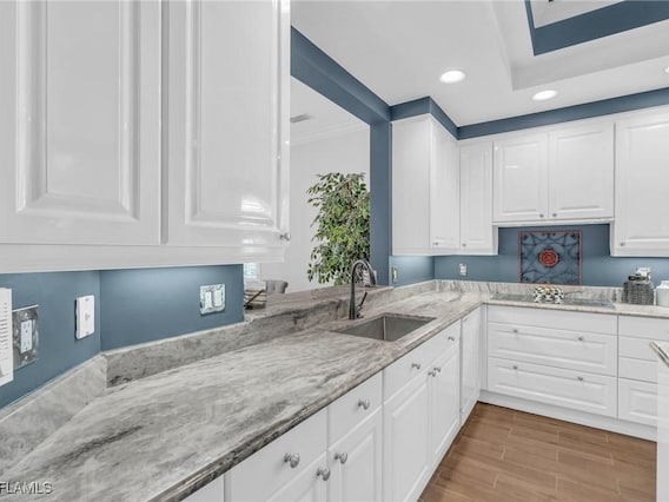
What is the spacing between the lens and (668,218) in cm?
233

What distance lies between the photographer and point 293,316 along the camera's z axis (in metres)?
1.72

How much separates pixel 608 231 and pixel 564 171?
65 cm

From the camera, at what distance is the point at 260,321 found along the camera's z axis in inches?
60.6

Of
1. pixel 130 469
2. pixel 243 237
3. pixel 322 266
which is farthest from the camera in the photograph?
pixel 322 266

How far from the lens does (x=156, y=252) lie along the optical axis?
2.51 feet

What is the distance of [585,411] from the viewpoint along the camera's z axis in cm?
241

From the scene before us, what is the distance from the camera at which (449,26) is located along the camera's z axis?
70.5 inches

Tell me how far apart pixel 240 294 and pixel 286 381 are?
546 millimetres

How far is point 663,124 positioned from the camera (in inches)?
92.8

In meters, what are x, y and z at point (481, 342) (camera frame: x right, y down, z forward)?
(1.25, 0.78, 2.78)

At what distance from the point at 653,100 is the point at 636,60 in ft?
1.87

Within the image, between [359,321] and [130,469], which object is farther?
[359,321]

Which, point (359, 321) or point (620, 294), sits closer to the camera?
point (359, 321)

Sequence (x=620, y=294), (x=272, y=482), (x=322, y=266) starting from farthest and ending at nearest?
(x=322, y=266) > (x=620, y=294) > (x=272, y=482)

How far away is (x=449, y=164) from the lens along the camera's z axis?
3.04 meters

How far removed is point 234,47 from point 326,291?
172cm

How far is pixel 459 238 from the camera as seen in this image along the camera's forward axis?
3245 mm

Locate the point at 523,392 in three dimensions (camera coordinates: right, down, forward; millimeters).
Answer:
(1533, 1149, 2634)

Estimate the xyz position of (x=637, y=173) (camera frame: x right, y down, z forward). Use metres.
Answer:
(2.31, -0.59, 2.44)

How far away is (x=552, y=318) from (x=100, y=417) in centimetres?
283

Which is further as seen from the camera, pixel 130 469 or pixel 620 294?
pixel 620 294

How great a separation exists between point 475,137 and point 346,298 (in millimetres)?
2187
